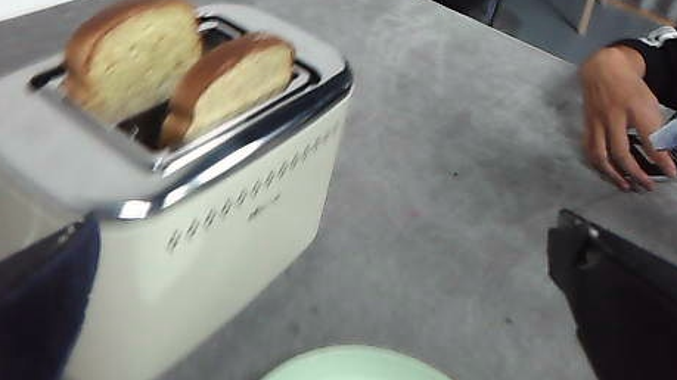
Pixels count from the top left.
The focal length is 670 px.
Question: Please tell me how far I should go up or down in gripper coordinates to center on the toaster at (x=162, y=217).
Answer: down by 11.6 cm

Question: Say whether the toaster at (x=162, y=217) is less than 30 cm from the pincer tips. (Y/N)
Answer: Y

